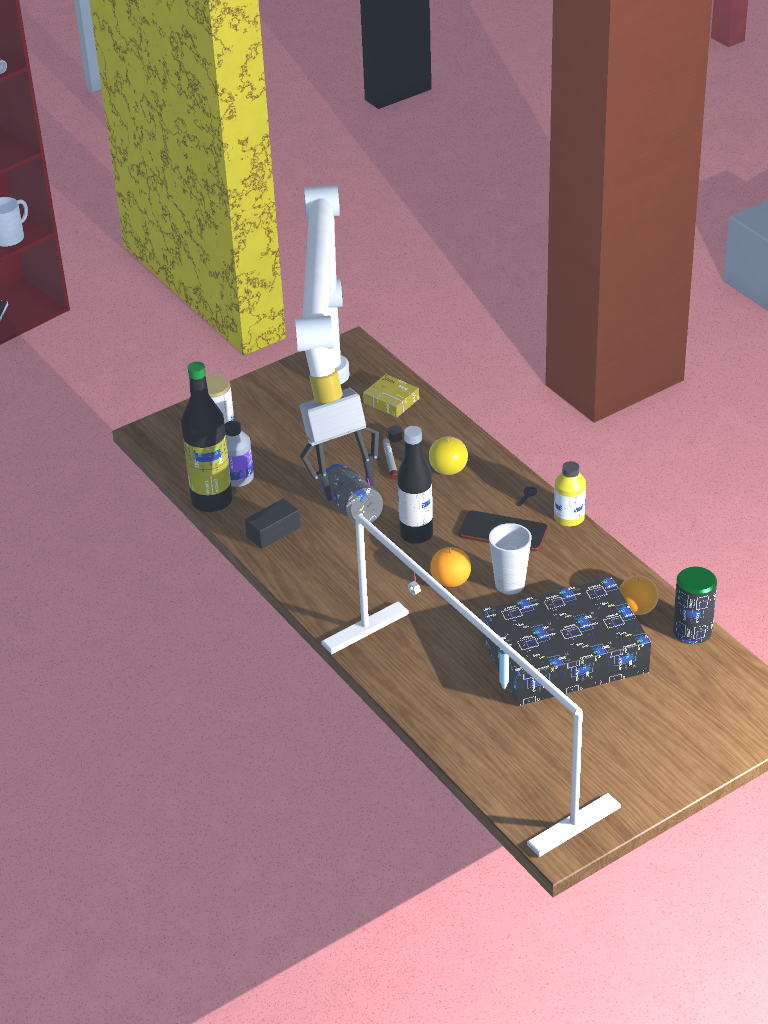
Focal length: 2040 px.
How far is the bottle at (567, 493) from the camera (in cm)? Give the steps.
True size ≈ 5.5 cm
Endpoints: (554, 493), (585, 493)
Apparent size = 585 − 554 = 31 px
Distance from the camera = focal length × true size ÷ apparent size = 2040 × 5.5 ÷ 31 = 361.9 cm
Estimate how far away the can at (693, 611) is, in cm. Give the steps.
True size ≈ 13.2 cm
Endpoints: (691, 643), (697, 567)
Apparent size = √((697 − 691)² + (643 − 567)²) = 76 px
Distance from the camera = focal length × true size ÷ apparent size = 2040 × 13.2 ÷ 76 = 354.3 cm
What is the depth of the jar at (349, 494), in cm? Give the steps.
True size ≈ 6.5 cm
Endpoints: (338, 507), (364, 480)
Apparent size = √((364 − 338)² + (507 − 480)²) = 37 px
Distance from the camera = focal length × true size ÷ apparent size = 2040 × 6.5 ÷ 37 = 358.4 cm
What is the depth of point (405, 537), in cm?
363.4
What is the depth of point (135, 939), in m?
3.85
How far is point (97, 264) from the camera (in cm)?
560.6
